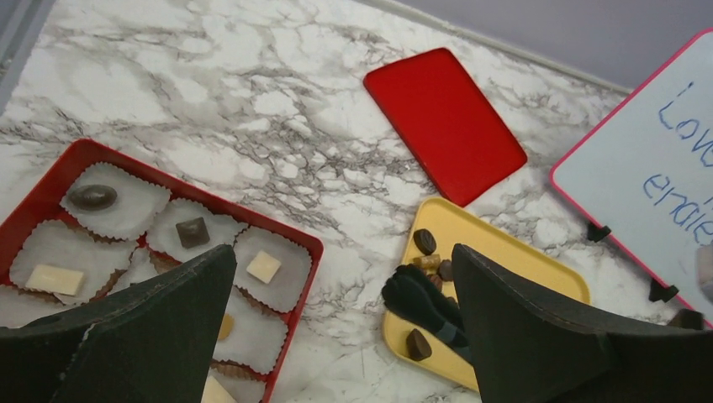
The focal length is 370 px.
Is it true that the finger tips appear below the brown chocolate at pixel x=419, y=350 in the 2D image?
No.
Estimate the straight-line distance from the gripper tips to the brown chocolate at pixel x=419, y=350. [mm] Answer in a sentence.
The brown chocolate at pixel x=419, y=350 is 301 mm away.
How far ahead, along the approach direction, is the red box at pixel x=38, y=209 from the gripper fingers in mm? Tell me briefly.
120 mm or so.
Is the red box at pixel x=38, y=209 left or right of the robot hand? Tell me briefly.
Left, as far as I can tell.
